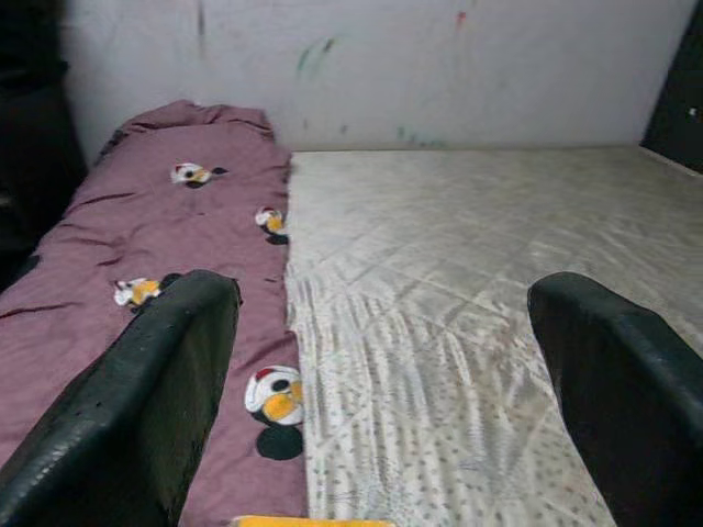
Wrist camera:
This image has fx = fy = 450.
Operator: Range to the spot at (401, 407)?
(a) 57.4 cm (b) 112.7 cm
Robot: a
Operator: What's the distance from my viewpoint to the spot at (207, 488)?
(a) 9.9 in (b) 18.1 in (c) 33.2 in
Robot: b
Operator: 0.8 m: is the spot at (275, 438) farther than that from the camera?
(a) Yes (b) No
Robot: b
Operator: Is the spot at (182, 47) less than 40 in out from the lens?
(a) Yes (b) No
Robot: b
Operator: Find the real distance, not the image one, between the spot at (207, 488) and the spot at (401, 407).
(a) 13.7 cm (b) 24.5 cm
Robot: b
